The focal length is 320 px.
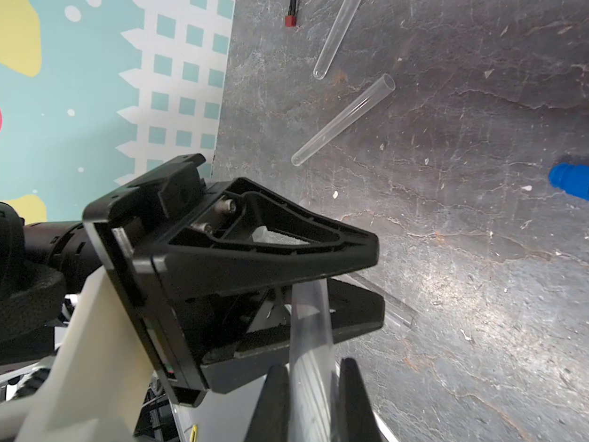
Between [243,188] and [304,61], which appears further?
[304,61]

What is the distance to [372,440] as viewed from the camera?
64 millimetres

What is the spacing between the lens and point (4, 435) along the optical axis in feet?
0.268

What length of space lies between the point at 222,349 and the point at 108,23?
576mm

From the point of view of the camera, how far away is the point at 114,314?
0.417ft

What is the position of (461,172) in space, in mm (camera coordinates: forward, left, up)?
(222, -121, 33)

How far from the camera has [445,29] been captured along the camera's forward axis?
22.8 cm

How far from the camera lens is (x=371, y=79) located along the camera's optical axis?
0.288 meters

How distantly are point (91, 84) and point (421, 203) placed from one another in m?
0.559

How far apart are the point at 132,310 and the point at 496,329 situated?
0.216 m

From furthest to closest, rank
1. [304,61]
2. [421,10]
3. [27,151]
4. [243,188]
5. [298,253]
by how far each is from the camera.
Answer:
[27,151] → [304,61] → [421,10] → [243,188] → [298,253]

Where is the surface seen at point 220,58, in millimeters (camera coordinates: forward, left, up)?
(622, 144, 300)

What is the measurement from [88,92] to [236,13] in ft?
0.906

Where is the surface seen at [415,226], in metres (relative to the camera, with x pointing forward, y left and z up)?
(0.254, -0.099, -0.004)

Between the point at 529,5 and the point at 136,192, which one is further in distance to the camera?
the point at 529,5

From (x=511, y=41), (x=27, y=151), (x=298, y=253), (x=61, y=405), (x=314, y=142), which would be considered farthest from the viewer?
(x=27, y=151)

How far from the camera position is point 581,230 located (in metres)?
0.170

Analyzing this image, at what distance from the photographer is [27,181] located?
0.543 metres

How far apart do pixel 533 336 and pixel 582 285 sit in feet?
0.134

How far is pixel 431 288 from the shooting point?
0.244 metres

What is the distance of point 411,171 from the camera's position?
10.07 inches

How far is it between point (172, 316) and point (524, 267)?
203 mm

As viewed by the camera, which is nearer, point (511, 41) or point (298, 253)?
point (298, 253)
